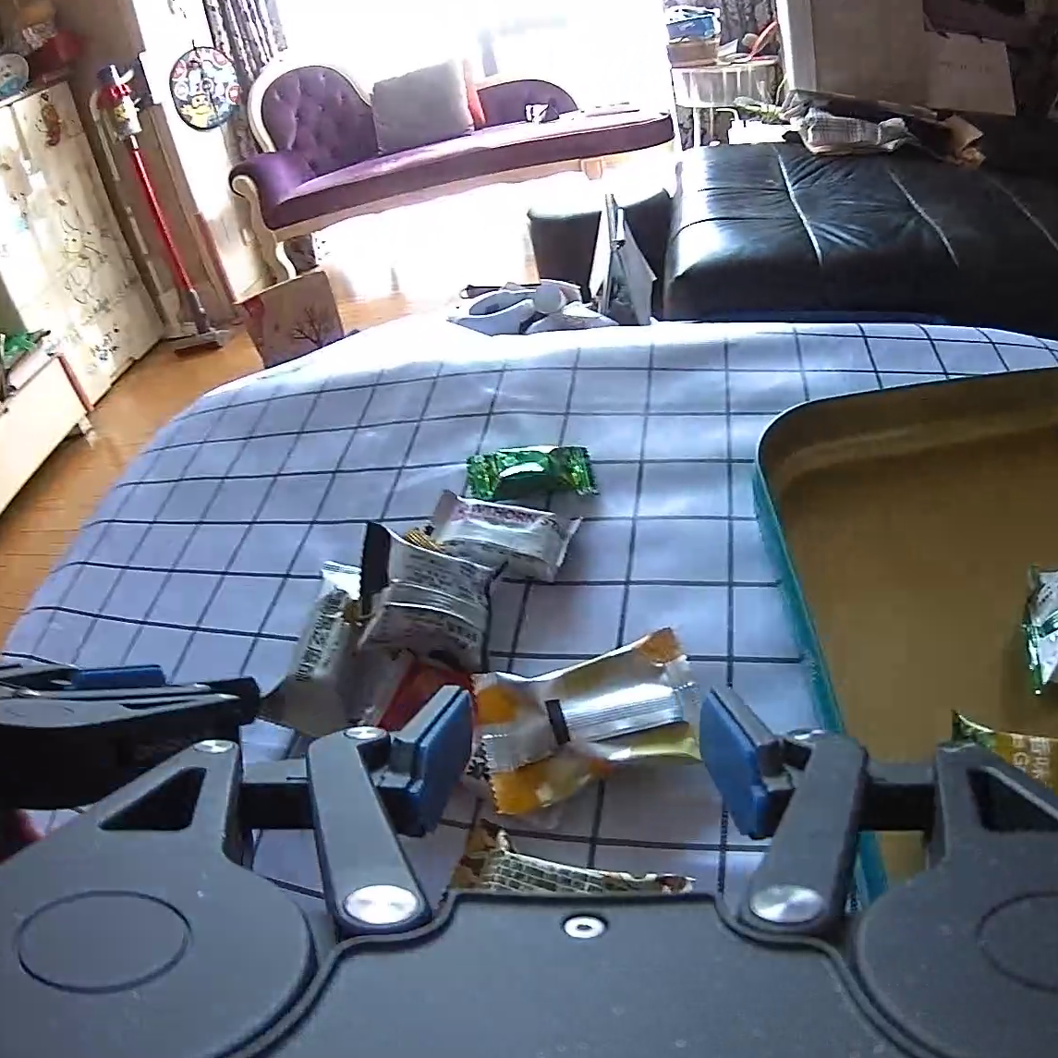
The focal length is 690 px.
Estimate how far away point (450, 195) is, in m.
2.198
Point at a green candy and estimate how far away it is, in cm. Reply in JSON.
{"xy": [506, 475], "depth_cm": 30.5}
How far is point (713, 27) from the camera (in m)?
1.707
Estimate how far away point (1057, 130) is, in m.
1.360
